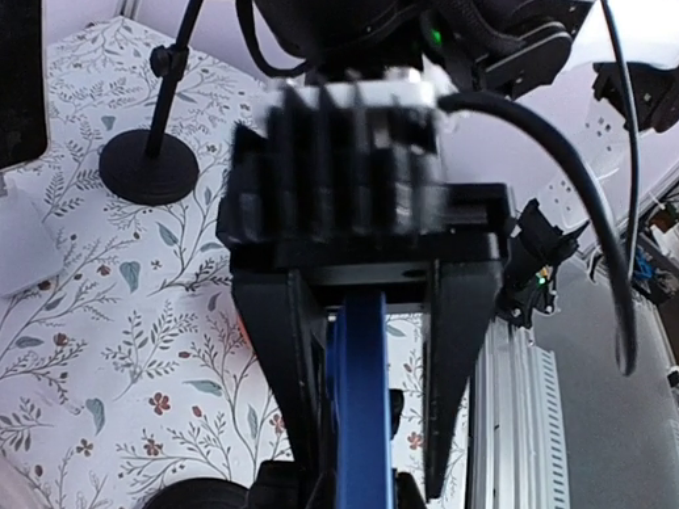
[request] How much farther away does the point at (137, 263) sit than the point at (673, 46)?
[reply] 0.125 m
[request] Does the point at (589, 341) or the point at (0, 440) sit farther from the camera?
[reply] the point at (589, 341)
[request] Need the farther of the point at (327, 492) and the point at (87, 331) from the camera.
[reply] the point at (87, 331)
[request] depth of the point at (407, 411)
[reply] 0.403 m
